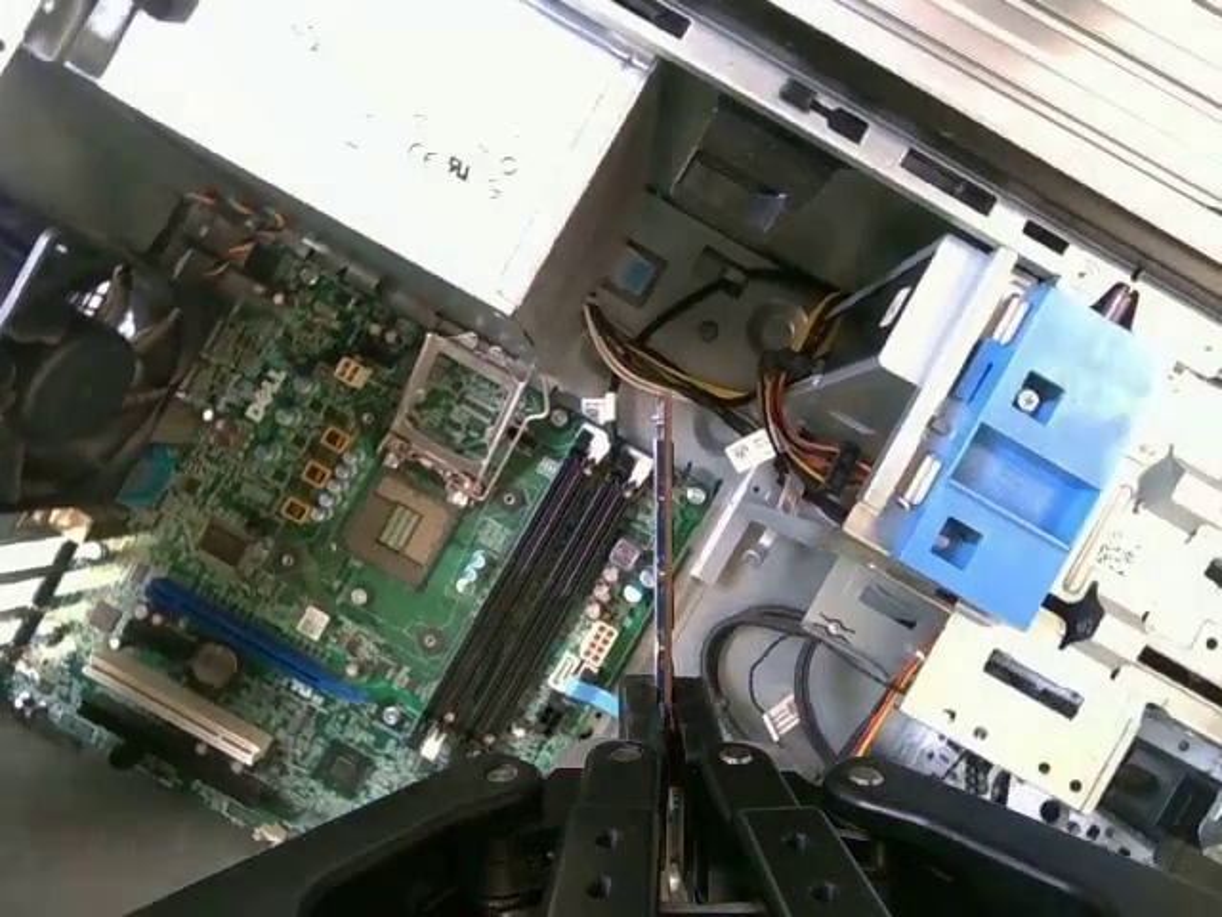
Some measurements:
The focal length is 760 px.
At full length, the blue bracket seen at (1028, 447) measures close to 82 mm.
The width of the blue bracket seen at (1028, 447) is 45 mm.
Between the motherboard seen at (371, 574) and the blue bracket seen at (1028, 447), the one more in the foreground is the blue bracket.
